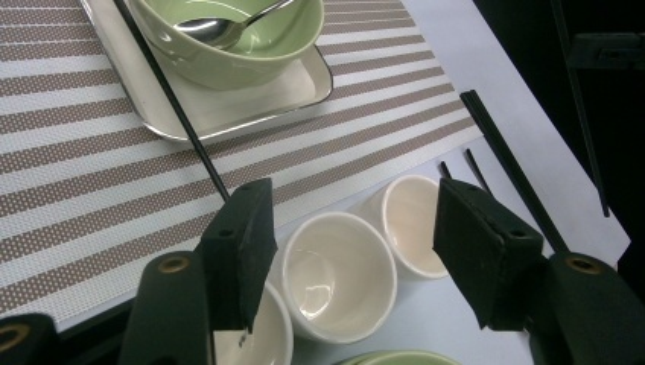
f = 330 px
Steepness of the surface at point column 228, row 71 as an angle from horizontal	76°
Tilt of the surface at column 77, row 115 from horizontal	2°
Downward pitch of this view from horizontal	57°
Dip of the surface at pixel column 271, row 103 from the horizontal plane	1°
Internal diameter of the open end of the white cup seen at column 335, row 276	5.7 cm
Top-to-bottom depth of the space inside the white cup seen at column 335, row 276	6.2 cm
